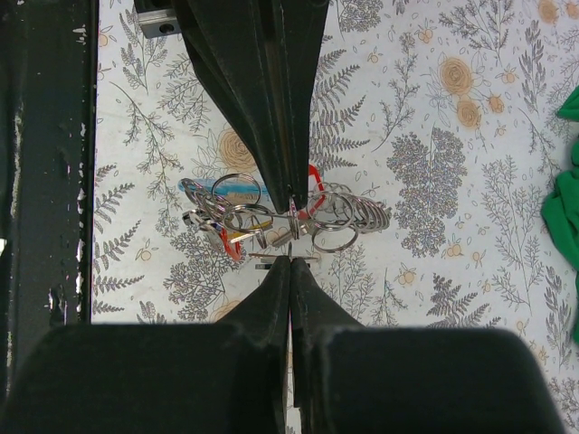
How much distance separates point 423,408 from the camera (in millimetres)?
30

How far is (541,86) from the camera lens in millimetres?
389

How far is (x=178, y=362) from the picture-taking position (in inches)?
1.26

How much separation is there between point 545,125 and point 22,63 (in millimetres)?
495

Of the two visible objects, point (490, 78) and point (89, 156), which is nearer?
point (89, 156)

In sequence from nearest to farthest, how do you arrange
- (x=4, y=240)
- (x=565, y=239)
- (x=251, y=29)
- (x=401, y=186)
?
(x=251, y=29)
(x=4, y=240)
(x=401, y=186)
(x=565, y=239)

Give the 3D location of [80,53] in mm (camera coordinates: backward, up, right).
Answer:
(-270, 129, -164)

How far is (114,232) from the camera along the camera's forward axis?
0.27m

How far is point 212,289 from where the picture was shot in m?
0.28

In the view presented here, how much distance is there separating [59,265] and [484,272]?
0.38 m

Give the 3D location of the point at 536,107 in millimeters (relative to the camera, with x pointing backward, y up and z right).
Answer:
(-385, 125, 267)

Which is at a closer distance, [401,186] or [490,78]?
[401,186]

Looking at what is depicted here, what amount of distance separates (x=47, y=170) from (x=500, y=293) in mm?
418

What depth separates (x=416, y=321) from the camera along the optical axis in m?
0.33

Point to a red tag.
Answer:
[313,179]

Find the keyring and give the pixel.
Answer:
(348, 216)

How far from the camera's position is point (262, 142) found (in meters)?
0.13

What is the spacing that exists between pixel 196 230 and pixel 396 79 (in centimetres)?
23.6

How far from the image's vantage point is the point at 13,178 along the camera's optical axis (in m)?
0.25
